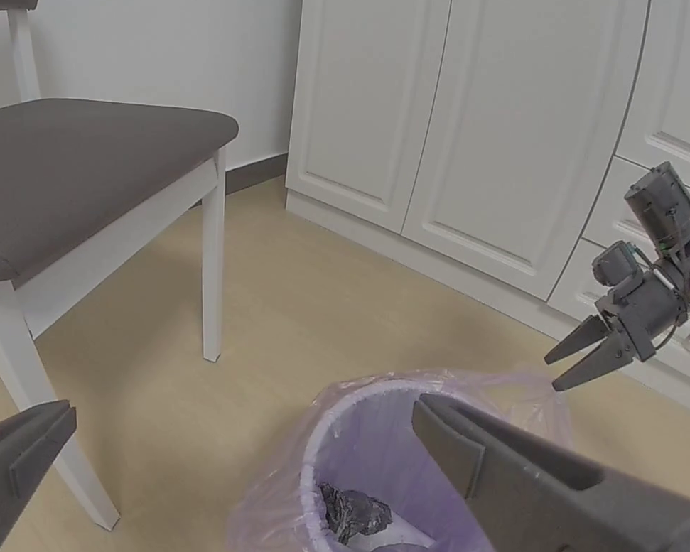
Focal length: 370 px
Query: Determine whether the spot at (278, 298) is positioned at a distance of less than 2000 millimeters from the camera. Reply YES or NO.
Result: YES
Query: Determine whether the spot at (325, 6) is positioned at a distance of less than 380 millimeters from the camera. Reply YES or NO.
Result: NO
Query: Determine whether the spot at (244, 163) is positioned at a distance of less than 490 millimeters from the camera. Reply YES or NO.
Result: NO
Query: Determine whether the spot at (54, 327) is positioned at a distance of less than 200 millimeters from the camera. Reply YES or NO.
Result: NO
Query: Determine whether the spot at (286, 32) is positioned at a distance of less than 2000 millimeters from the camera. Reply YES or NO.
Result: YES
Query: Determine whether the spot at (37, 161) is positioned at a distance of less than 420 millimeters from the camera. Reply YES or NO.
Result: YES
